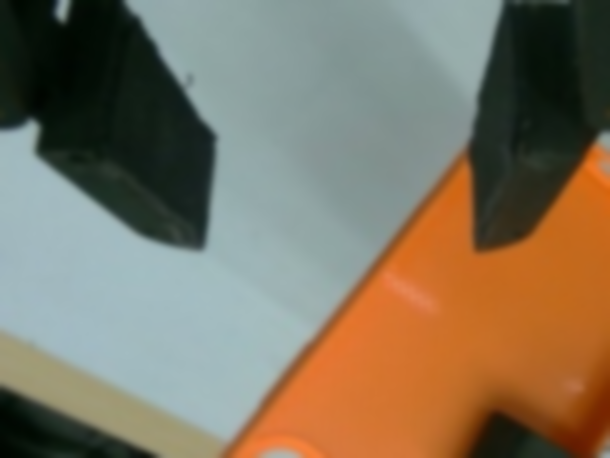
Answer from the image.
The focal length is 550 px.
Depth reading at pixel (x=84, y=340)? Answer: 39 centimetres
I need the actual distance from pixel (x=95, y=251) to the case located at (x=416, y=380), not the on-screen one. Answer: 25 centimetres
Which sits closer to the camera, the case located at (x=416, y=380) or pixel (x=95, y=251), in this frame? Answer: The case located at (x=416, y=380)
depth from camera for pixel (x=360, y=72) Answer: 25 centimetres
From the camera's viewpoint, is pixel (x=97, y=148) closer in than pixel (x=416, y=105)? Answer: Yes
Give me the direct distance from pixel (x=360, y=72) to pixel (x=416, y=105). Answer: 3 centimetres
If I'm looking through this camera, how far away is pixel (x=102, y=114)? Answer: 7 centimetres
